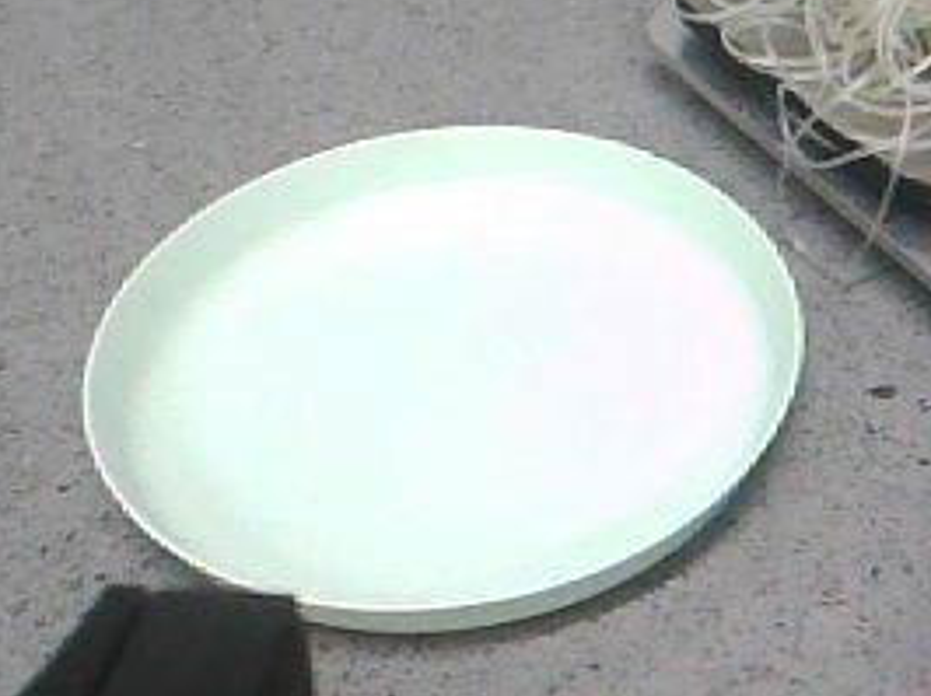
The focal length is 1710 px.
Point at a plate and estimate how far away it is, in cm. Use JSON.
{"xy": [432, 382], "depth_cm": 44.8}
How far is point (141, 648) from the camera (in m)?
0.103
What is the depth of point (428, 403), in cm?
44.2
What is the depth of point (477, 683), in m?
0.382
